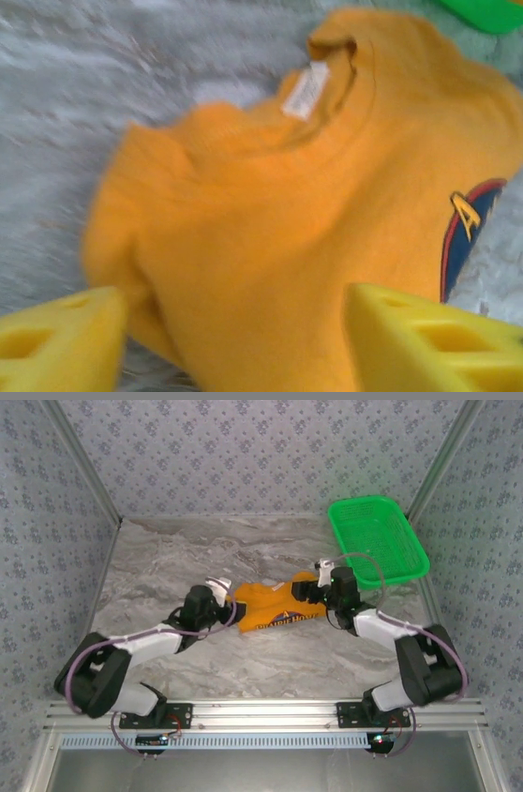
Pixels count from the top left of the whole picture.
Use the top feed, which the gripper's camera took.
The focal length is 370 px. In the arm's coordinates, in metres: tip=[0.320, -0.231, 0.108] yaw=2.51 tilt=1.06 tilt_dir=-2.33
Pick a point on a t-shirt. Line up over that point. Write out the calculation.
T-shirt: pixel (298, 223)
Spot straight below the gripper: (195, 348)
Error right in the picture ≈ 0.046 m
Error up in the picture ≈ 0.056 m
Picture right, in the arm's axes = (cos(yaw), sin(yaw)) = (cos(2.51), sin(2.51)) = (-0.807, 0.590)
Picture up, in the arm's axes = (-sin(yaw), cos(yaw)) = (-0.590, -0.807)
Move = error right · picture right + error up · picture up = 0.046 · (-0.807, 0.590) + 0.056 · (-0.590, -0.807) = (-0.070, -0.018) m
Goal = tip + move = (0.320, -0.231) + (-0.070, -0.018) = (0.250, -0.249) m
Distance to move = √((-0.070)² + (-0.018)²) = 0.072 m
Lined up before the move (within 0.02 m)? 0.072 ≥ 0.02, so no
